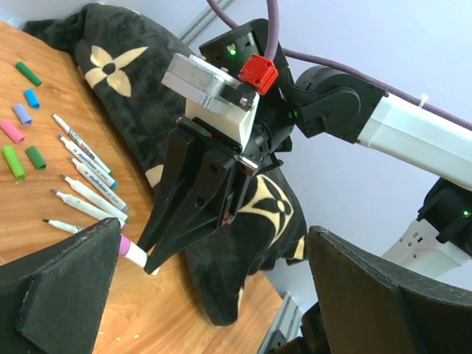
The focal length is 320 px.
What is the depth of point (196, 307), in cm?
48.1
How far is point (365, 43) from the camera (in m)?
0.758
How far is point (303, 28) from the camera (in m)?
0.809
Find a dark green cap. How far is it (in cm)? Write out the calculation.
Location: (39, 164)
Opposite edges: (29, 146), (42, 168)
Span in pixels = √((42 - 29)² + (168 - 146)²) = 26 px
Physical span ≈ 3.2 cm
Distance from the camera = focal length · physical span / span in pixels = 320 · 3.2 / 26 = 39.4 cm
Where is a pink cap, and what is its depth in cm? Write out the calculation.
Location: (14, 133)
Opposite edges: (1, 121), (21, 141)
Span in pixels = √((21 - 1)² + (141 - 121)²) = 28 px
Physical span ≈ 3.4 cm
Distance from the camera = focal length · physical span / span in pixels = 320 · 3.4 / 28 = 38.9 cm
